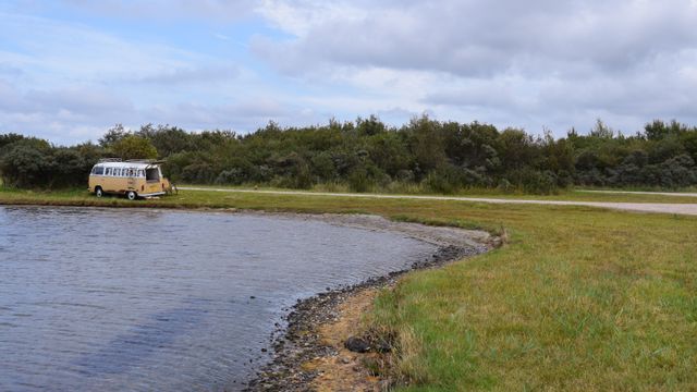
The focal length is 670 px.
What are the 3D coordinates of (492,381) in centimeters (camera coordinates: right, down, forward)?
(161, 207, 741)

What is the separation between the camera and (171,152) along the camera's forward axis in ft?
252

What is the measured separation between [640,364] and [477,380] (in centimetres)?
203

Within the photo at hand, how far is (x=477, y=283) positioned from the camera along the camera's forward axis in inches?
504

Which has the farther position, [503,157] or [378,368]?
[503,157]

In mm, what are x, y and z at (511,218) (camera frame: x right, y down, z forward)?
(6817, 935, 27906)

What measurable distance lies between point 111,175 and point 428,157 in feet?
86.3

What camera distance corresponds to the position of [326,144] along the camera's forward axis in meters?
63.7

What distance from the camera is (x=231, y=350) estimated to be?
10633 mm

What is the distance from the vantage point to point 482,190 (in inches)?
1871

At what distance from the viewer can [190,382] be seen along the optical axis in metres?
9.14

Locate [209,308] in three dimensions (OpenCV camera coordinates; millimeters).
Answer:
(-2767, 2246, 13281)

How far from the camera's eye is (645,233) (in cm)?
2075

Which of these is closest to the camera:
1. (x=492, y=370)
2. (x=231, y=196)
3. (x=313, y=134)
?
(x=492, y=370)

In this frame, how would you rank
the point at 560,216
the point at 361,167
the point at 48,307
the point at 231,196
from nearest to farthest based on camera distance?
the point at 48,307
the point at 560,216
the point at 231,196
the point at 361,167

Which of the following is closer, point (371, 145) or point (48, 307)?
point (48, 307)

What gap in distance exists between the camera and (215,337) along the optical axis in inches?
448

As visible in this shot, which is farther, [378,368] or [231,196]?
[231,196]

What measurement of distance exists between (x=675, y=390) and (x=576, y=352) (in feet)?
4.95

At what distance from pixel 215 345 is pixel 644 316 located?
6667 millimetres

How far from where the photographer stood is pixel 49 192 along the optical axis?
142 ft

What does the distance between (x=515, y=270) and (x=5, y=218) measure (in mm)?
24854

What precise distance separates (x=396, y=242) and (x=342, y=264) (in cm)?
547
